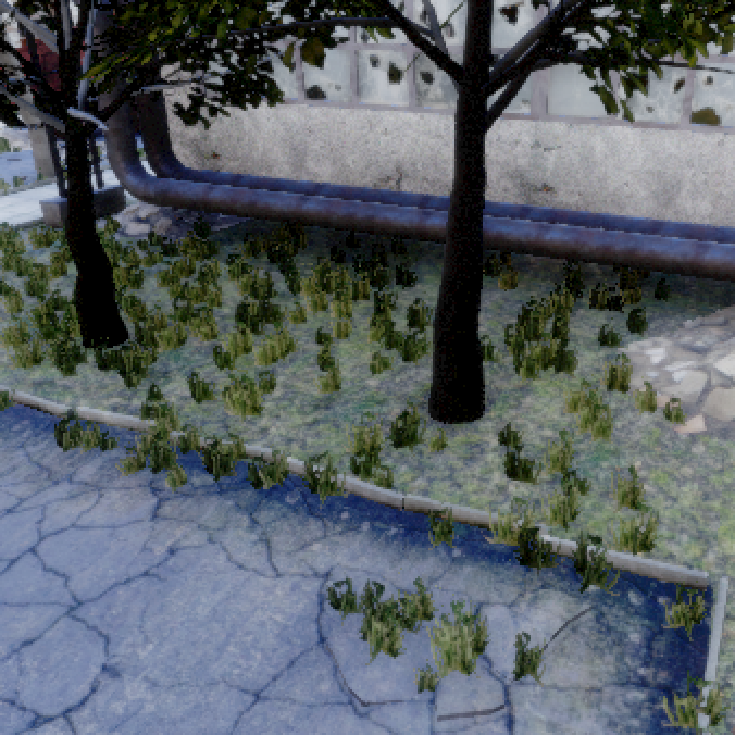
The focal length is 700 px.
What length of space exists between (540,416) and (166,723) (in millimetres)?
4954

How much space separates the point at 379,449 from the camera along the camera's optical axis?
8108mm

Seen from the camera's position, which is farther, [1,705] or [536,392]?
[536,392]

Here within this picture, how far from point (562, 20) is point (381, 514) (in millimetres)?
5118

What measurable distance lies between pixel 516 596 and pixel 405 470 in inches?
81.5

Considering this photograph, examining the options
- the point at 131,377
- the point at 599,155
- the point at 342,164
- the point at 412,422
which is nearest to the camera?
the point at 412,422

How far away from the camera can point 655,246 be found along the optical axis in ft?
33.9

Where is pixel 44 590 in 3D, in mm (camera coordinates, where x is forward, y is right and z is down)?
(6886, -2689, 1846)

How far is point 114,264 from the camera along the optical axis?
14055mm

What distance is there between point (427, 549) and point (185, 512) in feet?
8.18

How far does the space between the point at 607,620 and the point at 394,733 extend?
1.92 meters

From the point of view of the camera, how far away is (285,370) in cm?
1007

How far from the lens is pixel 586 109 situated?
42.2ft

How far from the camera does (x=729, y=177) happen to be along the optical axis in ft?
36.5

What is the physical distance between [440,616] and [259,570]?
1.72 m

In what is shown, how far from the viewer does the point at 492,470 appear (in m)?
7.72

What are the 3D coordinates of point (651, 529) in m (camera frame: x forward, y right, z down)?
(6.33, 2.65, 1.48)

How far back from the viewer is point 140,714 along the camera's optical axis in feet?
18.7

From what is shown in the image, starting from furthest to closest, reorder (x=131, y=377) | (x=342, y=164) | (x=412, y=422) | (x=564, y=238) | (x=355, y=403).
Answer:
(x=342, y=164) > (x=564, y=238) > (x=131, y=377) > (x=355, y=403) > (x=412, y=422)

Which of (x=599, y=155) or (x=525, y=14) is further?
(x=525, y=14)

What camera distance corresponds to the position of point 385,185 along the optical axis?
1465cm

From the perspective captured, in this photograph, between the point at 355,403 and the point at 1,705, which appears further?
the point at 355,403

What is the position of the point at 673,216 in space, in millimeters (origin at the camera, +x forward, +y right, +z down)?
(11925, 5669, -2797)
